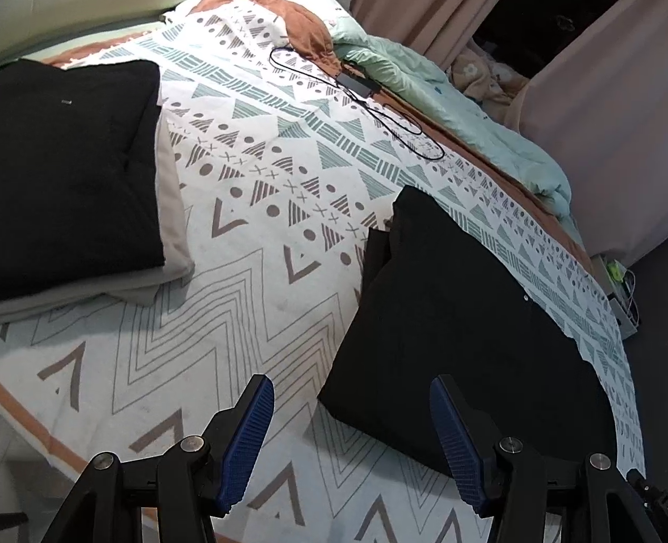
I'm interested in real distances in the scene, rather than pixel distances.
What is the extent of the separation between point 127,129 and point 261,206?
163mm

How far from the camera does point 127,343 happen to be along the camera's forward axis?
188mm

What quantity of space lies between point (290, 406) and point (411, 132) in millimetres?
743

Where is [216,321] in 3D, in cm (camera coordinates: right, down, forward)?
(-9.1, 3.7, 23.5)

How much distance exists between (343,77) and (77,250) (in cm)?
79.7

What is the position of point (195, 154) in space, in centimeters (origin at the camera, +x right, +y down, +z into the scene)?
(-15.9, -13.6, 32.9)

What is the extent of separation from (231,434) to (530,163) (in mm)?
1432

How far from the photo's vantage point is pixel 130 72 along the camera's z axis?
280mm

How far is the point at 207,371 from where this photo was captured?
0.685ft

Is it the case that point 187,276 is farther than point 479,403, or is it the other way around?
point 479,403

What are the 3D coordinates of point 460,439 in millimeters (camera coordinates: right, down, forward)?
(35, 46, 76)

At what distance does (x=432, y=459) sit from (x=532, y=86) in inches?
64.84

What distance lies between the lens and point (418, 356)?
0.920 ft

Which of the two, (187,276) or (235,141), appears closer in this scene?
(187,276)

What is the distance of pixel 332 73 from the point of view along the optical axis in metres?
0.758

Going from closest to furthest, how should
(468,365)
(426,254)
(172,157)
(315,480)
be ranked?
(315,480) < (172,157) < (468,365) < (426,254)

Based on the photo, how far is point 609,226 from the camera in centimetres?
136.9

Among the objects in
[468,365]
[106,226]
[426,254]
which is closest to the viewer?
[106,226]

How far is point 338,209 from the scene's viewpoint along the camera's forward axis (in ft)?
1.349

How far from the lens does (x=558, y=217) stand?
1129 mm

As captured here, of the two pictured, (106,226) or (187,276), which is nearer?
(106,226)

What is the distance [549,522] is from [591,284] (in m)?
0.914

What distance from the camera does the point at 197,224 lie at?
0.908ft
